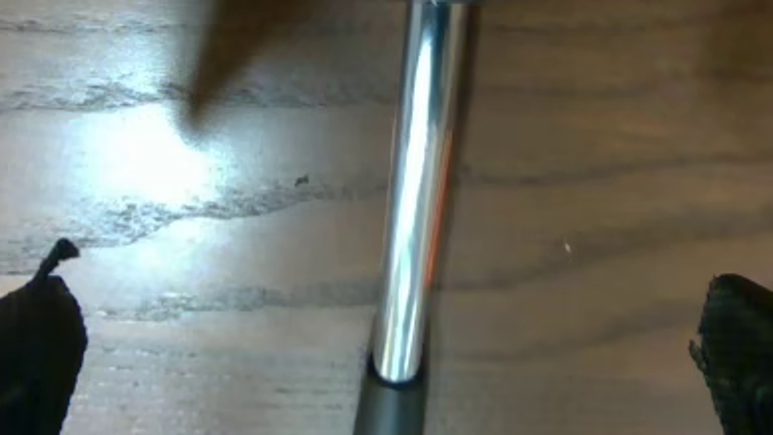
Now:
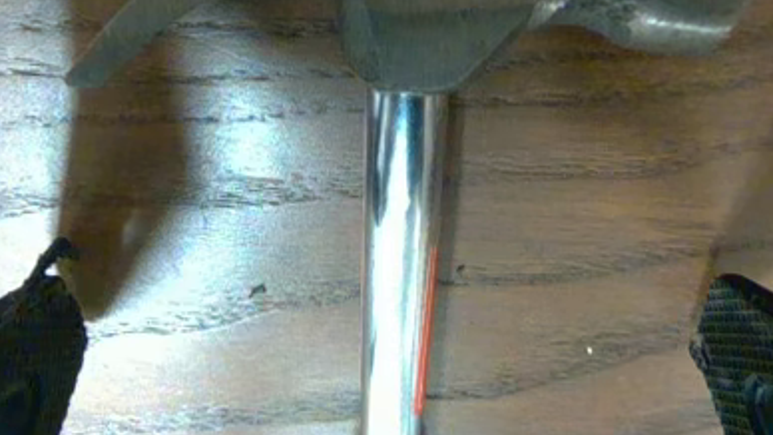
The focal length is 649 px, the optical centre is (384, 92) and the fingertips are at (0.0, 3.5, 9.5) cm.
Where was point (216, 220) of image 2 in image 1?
[274, 118]
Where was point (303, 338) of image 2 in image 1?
[334, 227]
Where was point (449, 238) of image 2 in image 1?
[460, 141]
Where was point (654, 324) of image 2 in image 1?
[620, 226]
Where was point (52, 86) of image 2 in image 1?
out of view
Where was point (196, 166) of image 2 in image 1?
[265, 70]
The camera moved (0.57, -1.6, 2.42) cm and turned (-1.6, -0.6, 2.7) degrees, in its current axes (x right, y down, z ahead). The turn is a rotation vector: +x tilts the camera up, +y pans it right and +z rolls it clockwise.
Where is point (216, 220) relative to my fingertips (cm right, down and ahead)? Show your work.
In image 1: (274, 118)
Lens distortion: small
With the camera's turn undone = (274, 118) rotated by (1.6, 0.6, -2.7) degrees = (282, 105)
Disparity in y = 105 - 220 = -115 px
Pixels from centre = 105 - 92 = 13 px
Depth = (focal length * move down - pixels from centre * move ahead) / disparity = (649 * (-1.6) - 13 * 2.42) / (-115) = (-1038.4 - 31.46) / (-115) = -1069.86 / (-115) = 9.3 cm
Right of the camera = (x - centre x) * depth / focal length = (216 - 384) * 9.3 / 649 = -2.4 cm
Down from the camera = (y - centre y) * depth / focal length = (220 - 92) * 9.3 / 649 = 1.8 cm
From the fingertips = (right, down, depth) - fingertips = (-2.4, 1.8, 9.3) - (0.0, 3.5, 9.5) = (-2.4, -1.7, -0.2) cm
Between the fingers? maybe
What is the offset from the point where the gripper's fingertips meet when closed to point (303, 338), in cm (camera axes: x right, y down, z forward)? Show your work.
In image 1: (334, 227)
Lens distortion: small
With the camera's turn undone = (334, 227) rotated by (1.6, 0.6, -2.7) degrees = (347, 210)
Disparity in y = 210 - 338 = -128 px
Pixels from centre = 210 - 92 = 118 px
Depth = (focal length * move down - pixels from centre * move ahead) / disparity = (649 * (-1.6) - 118 * 2.42) / (-128) = (-1038.4 - 285.56) / (-128) = -1323.96 / (-128) = 10.3 cm
Right of the camera = (x - centre x) * depth / focal length = (303 - 384) * 10.3 / 649 = -1.3 cm
Down from the camera = (y - centre y) * depth / focal length = (338 - 92) * 10.3 / 649 = 3.9 cm
From the fingertips = (right, down, depth) - fingertips = (-1.3, 3.9, 10.3) - (0.0, 3.5, 9.5) = (-1.3, 0.4, 0.8) cm
Between the fingers? maybe
